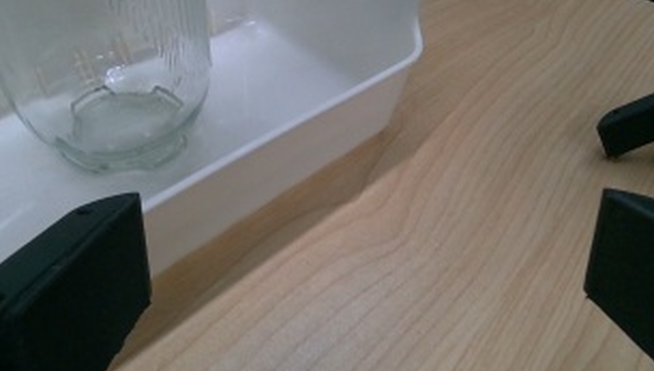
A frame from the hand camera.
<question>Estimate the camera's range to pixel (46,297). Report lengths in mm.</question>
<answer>60 millimeters from the camera.</answer>
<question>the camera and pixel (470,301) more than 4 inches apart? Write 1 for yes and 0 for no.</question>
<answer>1</answer>
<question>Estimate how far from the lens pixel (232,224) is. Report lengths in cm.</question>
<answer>Maybe 18.7 centimeters.</answer>
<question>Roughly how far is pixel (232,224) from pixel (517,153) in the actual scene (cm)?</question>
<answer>~15.2 centimeters</answer>
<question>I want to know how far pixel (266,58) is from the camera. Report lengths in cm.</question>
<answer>Looks like 26.8 centimeters.</answer>
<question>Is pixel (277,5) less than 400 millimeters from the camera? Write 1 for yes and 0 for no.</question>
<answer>1</answer>
